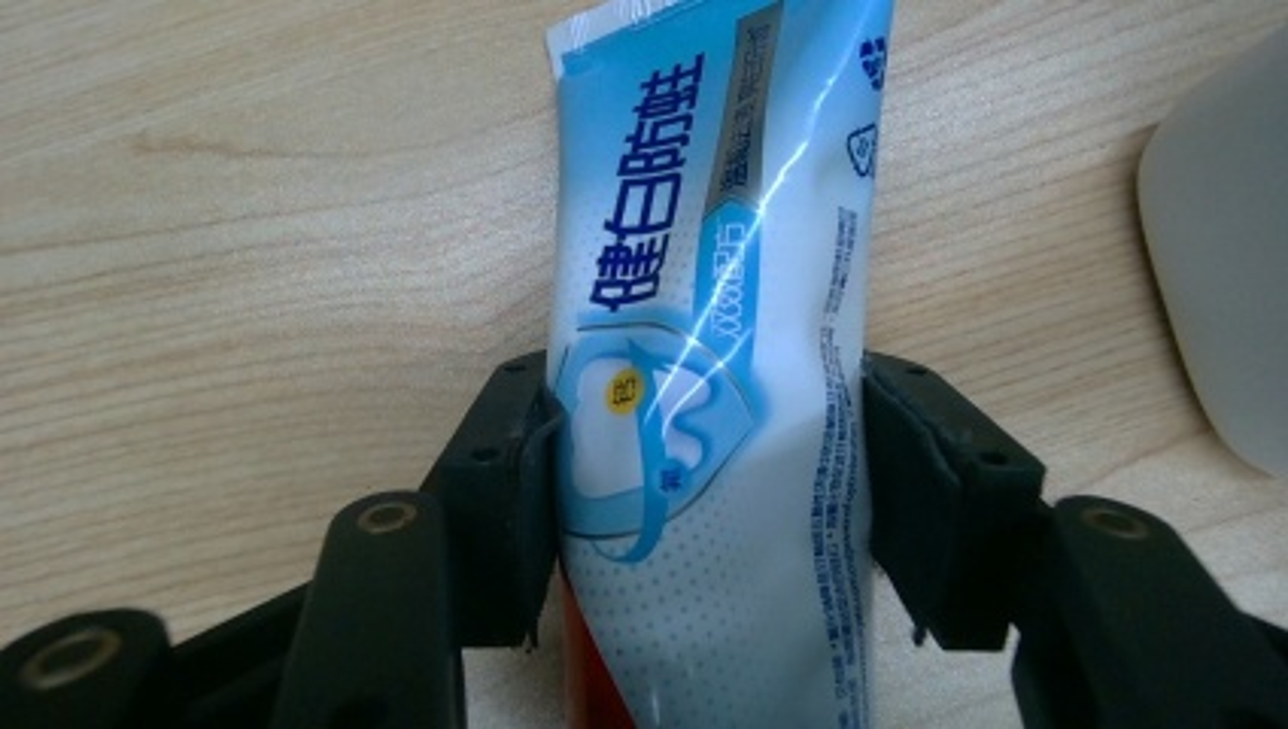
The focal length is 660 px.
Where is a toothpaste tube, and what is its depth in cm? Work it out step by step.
Location: (712, 350)
Edge pixels: (548, 364), (861, 364)
Size in the image = 861 − 548 = 313 px
Real size ≈ 3.7 cm
Depth = focal length × real size / size in the image = 660 × 3.7 / 313 = 7.8 cm
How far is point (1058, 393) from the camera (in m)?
0.11
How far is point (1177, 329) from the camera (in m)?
0.10
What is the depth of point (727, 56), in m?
0.09
